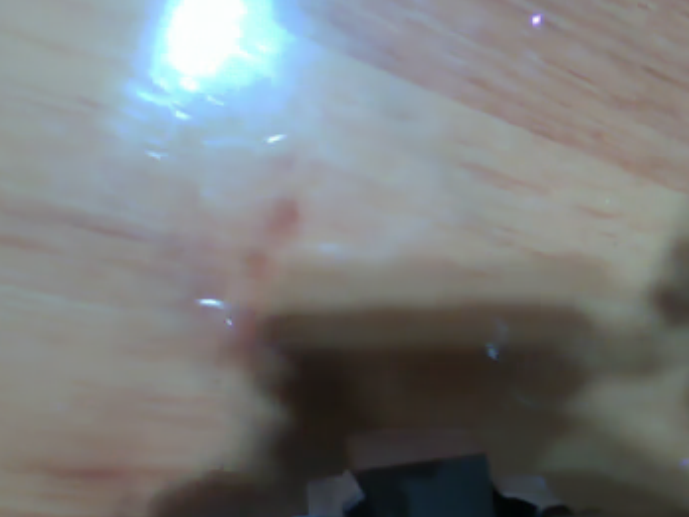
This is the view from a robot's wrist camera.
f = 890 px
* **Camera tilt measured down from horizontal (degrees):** 82
